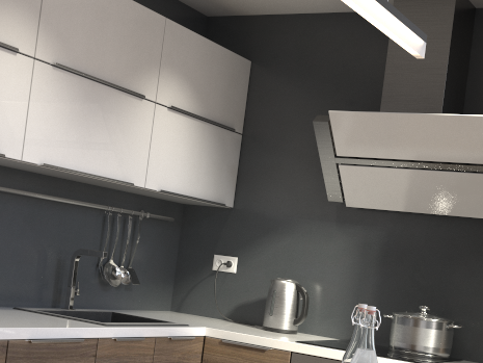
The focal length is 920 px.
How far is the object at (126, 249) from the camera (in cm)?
460.8
